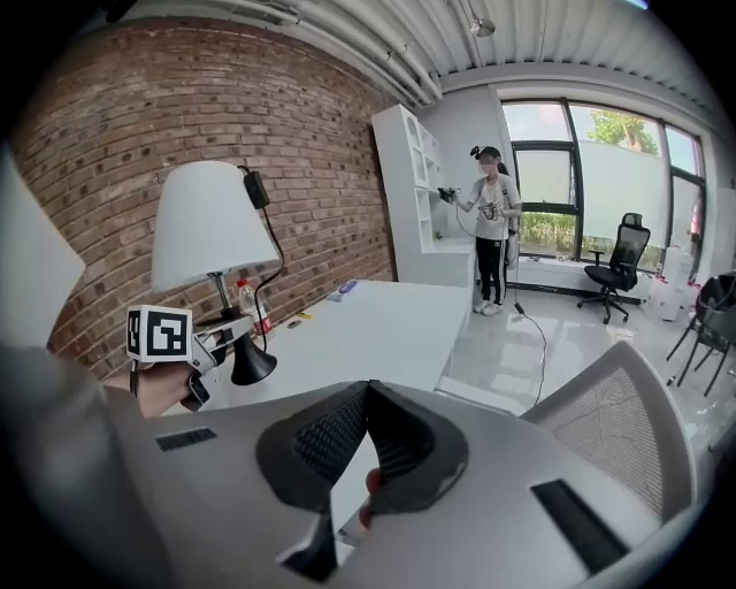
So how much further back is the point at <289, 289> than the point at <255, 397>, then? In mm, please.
464 millimetres
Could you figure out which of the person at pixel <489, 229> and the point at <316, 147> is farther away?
the person at pixel <489, 229>
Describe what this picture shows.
A fisheye view from a gripper shows a bright room with a white table, a table lamp, a brick wall, white shelves, office chairs and a person standing in the background near large windows.
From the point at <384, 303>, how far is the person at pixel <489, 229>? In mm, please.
1319 millimetres
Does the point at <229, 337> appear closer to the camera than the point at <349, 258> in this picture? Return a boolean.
true
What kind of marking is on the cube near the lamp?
The cube has black and white square marker patterns on its faces.
